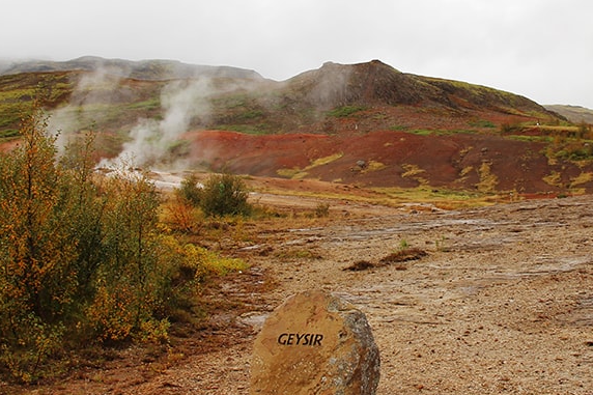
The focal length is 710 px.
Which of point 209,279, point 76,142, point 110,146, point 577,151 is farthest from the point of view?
point 110,146

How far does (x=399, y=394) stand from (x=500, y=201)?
3249 centimetres

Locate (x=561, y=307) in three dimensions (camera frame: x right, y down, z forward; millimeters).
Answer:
(4255, 1776, 11061)

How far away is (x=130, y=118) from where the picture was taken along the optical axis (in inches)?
2837

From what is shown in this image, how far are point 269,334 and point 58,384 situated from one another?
2.98 metres

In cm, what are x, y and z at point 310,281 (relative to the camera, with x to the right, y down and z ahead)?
(33, 175, 1509)

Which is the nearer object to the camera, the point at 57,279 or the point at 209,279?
the point at 57,279

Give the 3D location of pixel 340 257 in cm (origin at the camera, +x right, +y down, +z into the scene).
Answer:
(116, 152, 1815)

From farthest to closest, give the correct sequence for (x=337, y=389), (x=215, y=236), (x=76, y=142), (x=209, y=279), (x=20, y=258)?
1. (x=215, y=236)
2. (x=209, y=279)
3. (x=76, y=142)
4. (x=20, y=258)
5. (x=337, y=389)

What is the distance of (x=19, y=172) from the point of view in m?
9.49

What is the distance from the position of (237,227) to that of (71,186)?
14.2 m

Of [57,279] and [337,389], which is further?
[57,279]

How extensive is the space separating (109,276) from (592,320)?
6.98 m

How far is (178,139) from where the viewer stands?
65.0 meters

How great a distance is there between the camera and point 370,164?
51466 mm

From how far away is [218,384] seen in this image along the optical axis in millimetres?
8193

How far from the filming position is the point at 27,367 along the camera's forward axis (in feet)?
27.8

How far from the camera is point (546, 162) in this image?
43.5m

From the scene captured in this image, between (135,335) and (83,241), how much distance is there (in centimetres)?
167

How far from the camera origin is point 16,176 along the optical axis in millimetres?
9475

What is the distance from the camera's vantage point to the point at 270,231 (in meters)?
24.3

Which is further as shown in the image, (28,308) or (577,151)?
(577,151)

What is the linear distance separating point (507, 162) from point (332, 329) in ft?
136
